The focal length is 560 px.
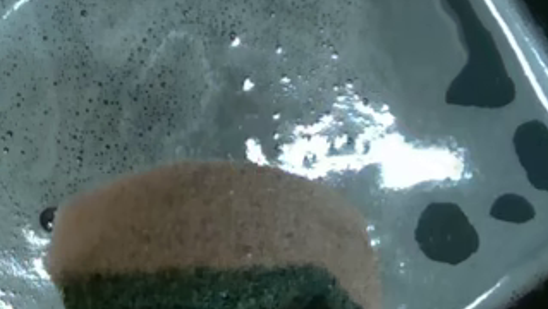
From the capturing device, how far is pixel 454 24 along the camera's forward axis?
16.9 centimetres

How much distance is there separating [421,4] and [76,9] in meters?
0.10

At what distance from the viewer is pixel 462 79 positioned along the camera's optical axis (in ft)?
0.57

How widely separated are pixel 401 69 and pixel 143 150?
0.08m

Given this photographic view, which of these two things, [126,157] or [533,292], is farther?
[533,292]

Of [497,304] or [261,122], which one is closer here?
[261,122]

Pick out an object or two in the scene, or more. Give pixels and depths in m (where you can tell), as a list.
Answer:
- wet black tray (167, 45): 0.157 m
- brown-and-green sponge (220, 277)

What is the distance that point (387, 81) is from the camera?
16.9 centimetres

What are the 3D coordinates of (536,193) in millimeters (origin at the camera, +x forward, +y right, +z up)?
(182, 80, -12)

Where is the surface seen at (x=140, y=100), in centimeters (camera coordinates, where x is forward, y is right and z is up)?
(15.8, -3.9, 1.5)

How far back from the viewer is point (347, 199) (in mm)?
173

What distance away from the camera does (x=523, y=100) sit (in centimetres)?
17.6

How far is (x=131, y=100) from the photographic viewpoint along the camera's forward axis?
15.8cm

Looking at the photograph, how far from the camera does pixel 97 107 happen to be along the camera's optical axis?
0.16 metres

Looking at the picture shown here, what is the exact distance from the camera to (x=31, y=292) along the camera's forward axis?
0.528ft

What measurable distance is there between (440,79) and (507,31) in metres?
0.02
